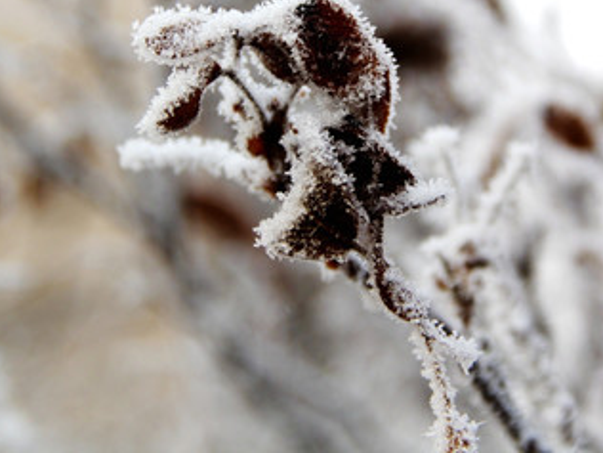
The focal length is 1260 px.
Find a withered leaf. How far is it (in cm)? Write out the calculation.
Pixel: (323, 224)
Edge pixels: (308, 258), (344, 188)
Size in the image = sqrt((344 - 308)^2 + (258 - 188)^2) = 79 px
Real size ≈ 1.2 cm
Depth = focal length * real size / size in the image = 1260 * 1.2 / 79 = 19.1 cm
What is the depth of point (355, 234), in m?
0.193
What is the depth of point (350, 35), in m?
0.195
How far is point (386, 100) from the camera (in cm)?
20.2
